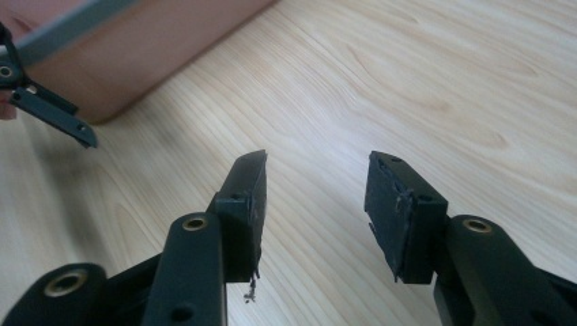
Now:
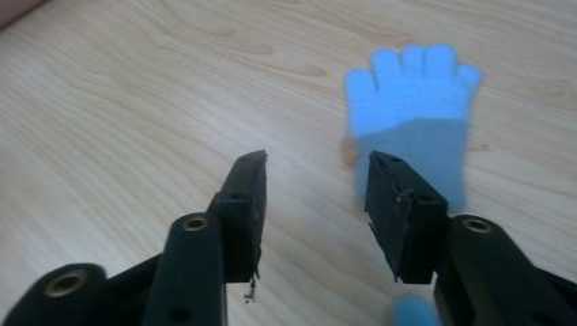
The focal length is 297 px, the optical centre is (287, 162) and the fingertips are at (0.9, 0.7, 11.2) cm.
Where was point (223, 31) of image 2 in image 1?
[434, 103]
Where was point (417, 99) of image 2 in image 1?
out of view
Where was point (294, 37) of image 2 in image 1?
[535, 127]
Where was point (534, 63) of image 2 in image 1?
out of view
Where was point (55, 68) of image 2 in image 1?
[239, 120]
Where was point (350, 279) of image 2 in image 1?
out of view
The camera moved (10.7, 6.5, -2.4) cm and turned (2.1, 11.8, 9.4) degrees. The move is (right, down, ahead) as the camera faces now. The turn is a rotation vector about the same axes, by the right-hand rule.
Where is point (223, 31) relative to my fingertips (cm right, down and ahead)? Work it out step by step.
In image 1: (434, 103)
Lens distortion: small
Without the rotation = (434, 103) rotated by (-2.1, -11.8, -9.4) degrees = (354, 101)
Parallax in x = 354 - 223 = 131 px
Pixels from centre = 354 - 287 = 67 px
Depth = (focal length * move right - pixels from centre * move ahead) / parallax = (297 * 10.7 - 67 * (-2.4)) / 131 = (3177.9 - (-160.8)) / 131 = 3338.7 / 131 = 25.5 cm
Right of the camera = (x - centre x) * depth / focal length = (223 - 287) * 25.5 / 297 = -5.5 cm
Down from the camera = (y - centre y) * depth / focal length = (31 - 162) * 25.5 / 297 = -11.2 cm
Offset = (right, down, depth) - fingertips = (-5.5, -11.2, 25.5) - (0.9, 0.7, 11.2) = (-6.4, -11.9, 14.3) cm
Between the fingers? no
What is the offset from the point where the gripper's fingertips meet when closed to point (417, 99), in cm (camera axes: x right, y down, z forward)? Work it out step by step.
In image 1: out of view, so can't triangulate
Estimated depth: about 18.8 cm
Right of the camera = (x - centre x) * depth / focal length = (417 - 287) * 18.8 / 297 = 8.2 cm
Down from the camera = (y - centre y) * depth / focal length = (99 - 162) * 18.8 / 297 = -4.0 cm
Offset = (right, down, depth) - fingertips = (8.2, -4.0, 18.8) - (0.9, 0.7, 11.2) = (7.3, -4.7, 7.6) cm
Between the fingers? no
